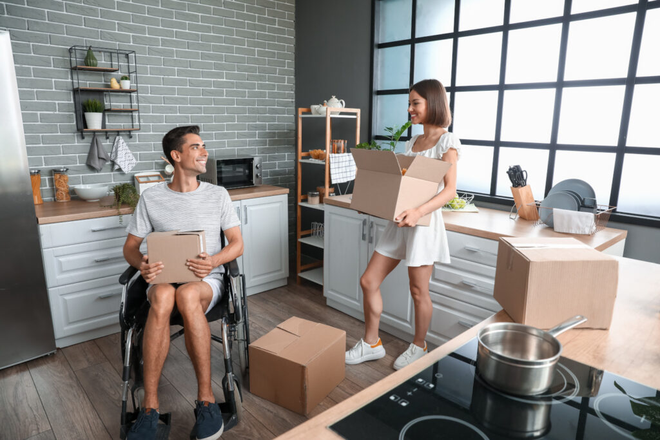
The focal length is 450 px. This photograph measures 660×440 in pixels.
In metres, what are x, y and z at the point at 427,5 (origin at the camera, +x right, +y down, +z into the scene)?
(0.74, -1.63, 3.41)

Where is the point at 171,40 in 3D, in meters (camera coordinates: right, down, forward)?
(-1.25, -1.41, 3.54)

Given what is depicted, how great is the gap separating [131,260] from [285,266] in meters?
1.79

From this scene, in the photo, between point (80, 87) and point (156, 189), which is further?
point (80, 87)

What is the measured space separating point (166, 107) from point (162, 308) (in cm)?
210

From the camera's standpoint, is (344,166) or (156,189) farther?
(344,166)

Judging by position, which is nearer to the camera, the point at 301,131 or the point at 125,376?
the point at 125,376

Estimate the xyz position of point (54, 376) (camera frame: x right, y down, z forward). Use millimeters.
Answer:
(-1548, 880, 2529)

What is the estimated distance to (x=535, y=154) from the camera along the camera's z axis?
9.77ft

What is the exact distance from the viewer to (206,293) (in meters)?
2.13

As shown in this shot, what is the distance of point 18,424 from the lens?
2117 millimetres

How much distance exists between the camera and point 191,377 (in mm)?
2512

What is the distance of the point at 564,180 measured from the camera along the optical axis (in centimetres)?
259

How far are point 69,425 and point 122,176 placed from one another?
1.86 m

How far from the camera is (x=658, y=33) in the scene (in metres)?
2.37

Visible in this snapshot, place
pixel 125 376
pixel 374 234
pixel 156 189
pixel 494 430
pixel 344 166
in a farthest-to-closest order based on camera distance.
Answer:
pixel 344 166, pixel 374 234, pixel 156 189, pixel 125 376, pixel 494 430

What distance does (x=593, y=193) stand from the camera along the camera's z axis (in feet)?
7.94

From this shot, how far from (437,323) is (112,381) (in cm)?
190

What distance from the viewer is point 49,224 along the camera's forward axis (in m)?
2.67

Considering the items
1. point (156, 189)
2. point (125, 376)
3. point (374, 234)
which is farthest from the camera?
point (374, 234)

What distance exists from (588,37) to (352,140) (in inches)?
77.1

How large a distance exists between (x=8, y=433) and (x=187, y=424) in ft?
2.63

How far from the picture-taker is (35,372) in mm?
2568
